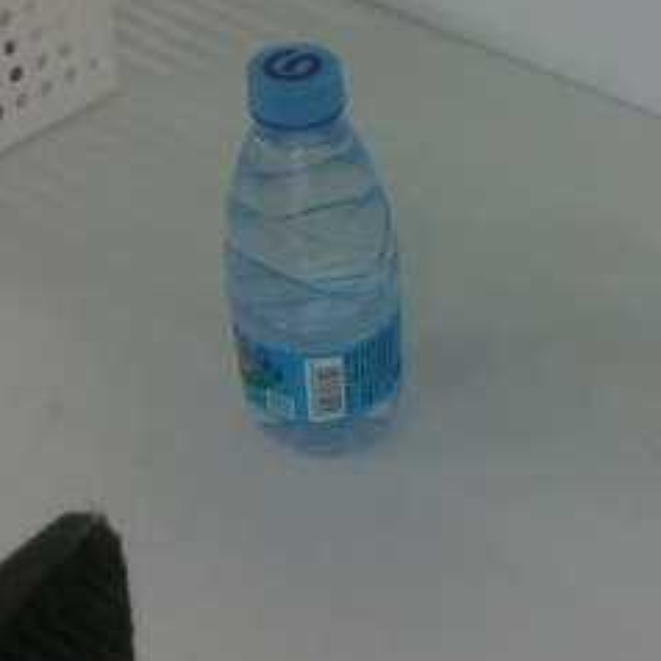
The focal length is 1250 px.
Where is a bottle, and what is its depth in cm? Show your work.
Position in the image: (309, 218)
Endpoints: (225, 252), (394, 245)
Size in the image = √((394 − 225)² + (252 − 245)²) = 169 px
Physical size ≈ 6.0 cm
Depth = focal length × physical size ÷ size in the image = 1250 × 6.0 ÷ 169 = 44.4 cm
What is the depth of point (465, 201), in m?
0.64
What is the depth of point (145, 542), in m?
0.48
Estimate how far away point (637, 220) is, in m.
0.62
